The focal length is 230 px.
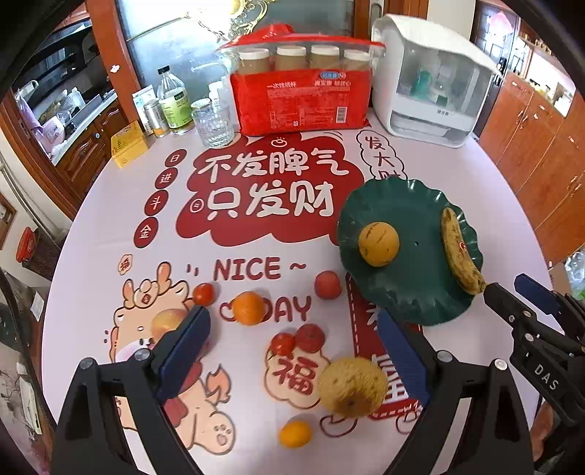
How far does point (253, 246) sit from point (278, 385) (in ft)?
0.609

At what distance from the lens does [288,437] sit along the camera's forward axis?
169 mm

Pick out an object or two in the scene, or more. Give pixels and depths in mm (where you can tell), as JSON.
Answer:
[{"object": "glass", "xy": [214, 125]}, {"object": "dark green scalloped plate", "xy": [409, 288], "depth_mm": 261}, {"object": "spotted banana", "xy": [459, 251], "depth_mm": 250}, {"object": "yellow pear", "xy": [352, 388], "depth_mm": 167}, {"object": "yellow box", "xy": [128, 144], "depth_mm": 417}, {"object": "white appliance", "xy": [431, 80], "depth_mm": 297}]

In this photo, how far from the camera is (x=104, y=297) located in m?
0.273

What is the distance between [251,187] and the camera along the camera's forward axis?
365mm

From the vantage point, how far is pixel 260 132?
0.427 meters

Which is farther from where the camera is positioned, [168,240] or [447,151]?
[447,151]

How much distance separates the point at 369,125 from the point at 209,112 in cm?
38.3

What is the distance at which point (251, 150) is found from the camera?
16.49 inches

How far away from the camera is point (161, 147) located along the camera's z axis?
0.462 m

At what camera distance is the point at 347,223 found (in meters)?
0.295

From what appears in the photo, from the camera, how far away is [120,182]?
41.2 centimetres

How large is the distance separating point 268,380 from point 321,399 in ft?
0.231

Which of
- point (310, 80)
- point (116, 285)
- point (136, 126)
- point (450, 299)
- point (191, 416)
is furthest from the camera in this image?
point (136, 126)

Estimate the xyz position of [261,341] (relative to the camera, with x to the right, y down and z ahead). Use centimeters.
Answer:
(-3.4, 11.0, 24.7)

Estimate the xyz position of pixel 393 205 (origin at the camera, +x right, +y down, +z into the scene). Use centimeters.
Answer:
(16.1, -6.5, 32.2)

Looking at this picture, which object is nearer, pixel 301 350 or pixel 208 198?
pixel 301 350

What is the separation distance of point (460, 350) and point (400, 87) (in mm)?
473
